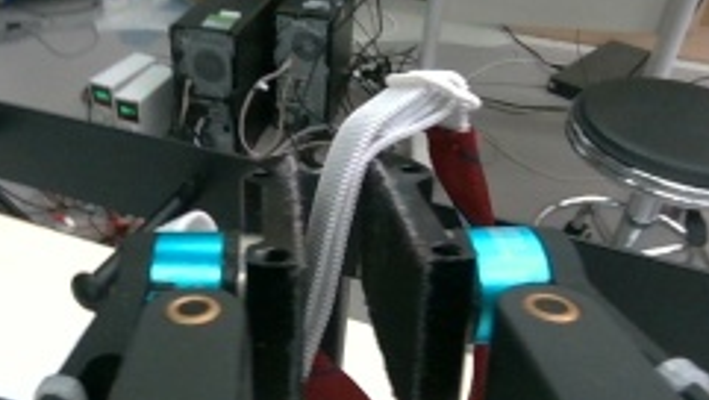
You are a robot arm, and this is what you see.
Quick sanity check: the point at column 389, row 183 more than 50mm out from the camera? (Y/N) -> Y.
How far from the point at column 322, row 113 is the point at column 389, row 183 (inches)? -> 63.2in.
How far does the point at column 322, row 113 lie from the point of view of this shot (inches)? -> 66.4in.
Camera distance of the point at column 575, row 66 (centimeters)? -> 217.7cm.
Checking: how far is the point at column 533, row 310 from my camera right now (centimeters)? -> 7.0cm.
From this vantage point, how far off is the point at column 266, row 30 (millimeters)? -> 1569mm.
